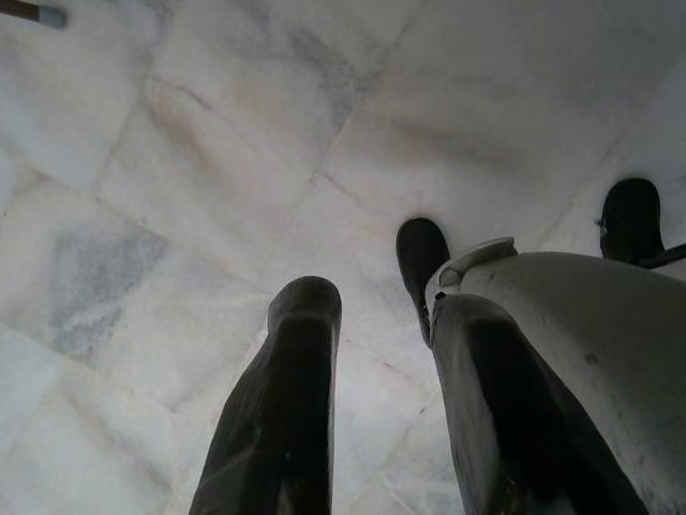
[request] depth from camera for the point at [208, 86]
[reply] About 60.0 cm.
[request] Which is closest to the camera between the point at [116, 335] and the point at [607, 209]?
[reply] The point at [607, 209].
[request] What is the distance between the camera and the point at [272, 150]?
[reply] About 60.8 cm.
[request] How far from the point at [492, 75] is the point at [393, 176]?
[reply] About 18.1 cm.
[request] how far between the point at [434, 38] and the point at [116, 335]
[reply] About 63.1 cm.
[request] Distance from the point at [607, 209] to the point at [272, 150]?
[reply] About 45.7 cm.
